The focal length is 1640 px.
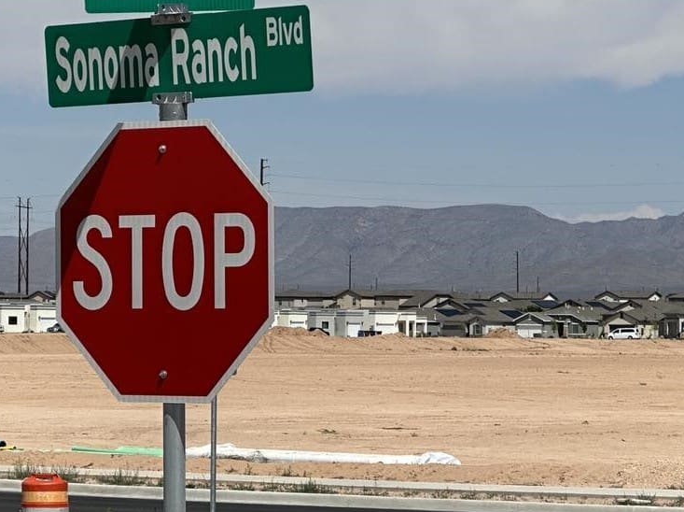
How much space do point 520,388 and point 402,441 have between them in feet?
84.5

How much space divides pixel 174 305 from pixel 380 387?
195 ft

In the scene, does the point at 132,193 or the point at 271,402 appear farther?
the point at 271,402

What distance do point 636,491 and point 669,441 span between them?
43.5ft

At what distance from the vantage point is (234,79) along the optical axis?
4836mm

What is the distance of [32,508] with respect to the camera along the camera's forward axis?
1456cm

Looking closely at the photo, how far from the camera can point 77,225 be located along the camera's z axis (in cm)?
455

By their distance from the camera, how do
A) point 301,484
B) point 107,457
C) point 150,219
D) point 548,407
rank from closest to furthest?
point 150,219 → point 301,484 → point 107,457 → point 548,407

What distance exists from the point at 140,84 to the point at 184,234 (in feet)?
2.26

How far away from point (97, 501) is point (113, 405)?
28786 millimetres

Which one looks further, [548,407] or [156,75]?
[548,407]

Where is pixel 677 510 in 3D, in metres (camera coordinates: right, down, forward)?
(4.50, 3.42, 22.01)

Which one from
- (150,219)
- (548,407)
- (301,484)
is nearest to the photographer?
(150,219)

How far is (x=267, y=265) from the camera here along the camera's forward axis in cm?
431

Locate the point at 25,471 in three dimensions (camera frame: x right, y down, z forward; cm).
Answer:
(-516, 351, 2720)

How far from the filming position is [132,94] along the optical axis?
4893mm

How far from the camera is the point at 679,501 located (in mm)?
23225

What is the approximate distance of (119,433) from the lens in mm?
40371

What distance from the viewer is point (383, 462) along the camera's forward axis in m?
30.6

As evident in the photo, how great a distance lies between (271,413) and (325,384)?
1710cm

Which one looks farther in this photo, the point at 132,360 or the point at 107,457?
the point at 107,457

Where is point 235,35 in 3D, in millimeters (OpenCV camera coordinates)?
(-314, -648, 4852)

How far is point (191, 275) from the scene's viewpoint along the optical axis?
435cm
